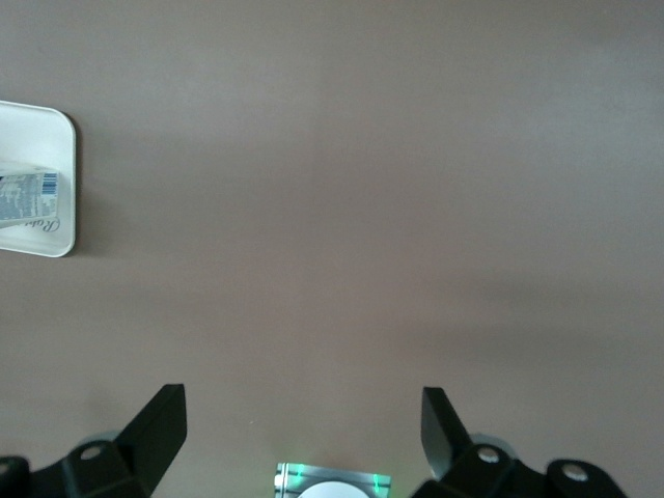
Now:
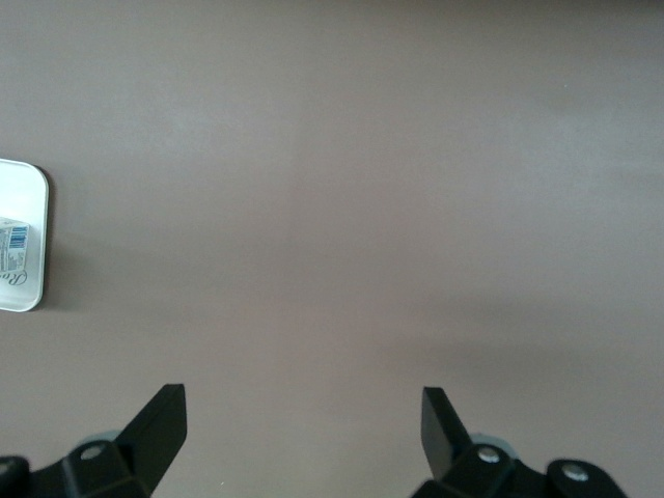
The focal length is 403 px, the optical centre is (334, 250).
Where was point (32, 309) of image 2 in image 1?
[66, 255]
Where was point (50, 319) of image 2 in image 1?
[83, 265]
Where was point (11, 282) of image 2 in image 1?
[46, 229]
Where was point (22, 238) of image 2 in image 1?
[53, 184]
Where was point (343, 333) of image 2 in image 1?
[368, 276]
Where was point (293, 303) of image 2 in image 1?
[318, 246]
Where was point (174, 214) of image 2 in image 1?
[199, 158]
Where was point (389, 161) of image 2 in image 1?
[415, 98]
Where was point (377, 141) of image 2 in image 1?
[402, 78]
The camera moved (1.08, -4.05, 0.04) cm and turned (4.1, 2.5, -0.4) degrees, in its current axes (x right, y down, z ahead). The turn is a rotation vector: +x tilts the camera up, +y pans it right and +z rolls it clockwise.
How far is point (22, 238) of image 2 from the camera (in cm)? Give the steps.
Same point in image 1: (53, 184)
Lens distortion: small
With the camera's turn undone = (53, 184) rotated by (-4.1, -2.5, 0.4) degrees = (29, 210)
Parallax in y = 210 - 238 = -28 px
Pixels from centre = 210 - 250 = -40 px
Depth = (focal length · move down - pixels from centre · move ahead) / parallax = (403 · (-4.05) - (-40) · 0.04) / (-28) = (-1632.15 - (-1.6)) / (-28) = -1630.55 / (-28) = 58.2 cm
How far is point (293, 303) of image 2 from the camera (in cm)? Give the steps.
Same point in image 1: (318, 246)
Lens distortion: small
With the camera's turn undone = (318, 246) rotated by (-4.1, -2.5, 0.4) degrees = (300, 275)
Parallax in y = 275 - 303 = -28 px
Pixels from centre = 275 - 250 = 25 px
Depth = (focal length · move down - pixels from centre · move ahead) / parallax = (403 · (-4.05) - 25 · 0.04) / (-28) = (-1632.15 - 1) / (-28) = -1633.15 / (-28) = 58.3 cm
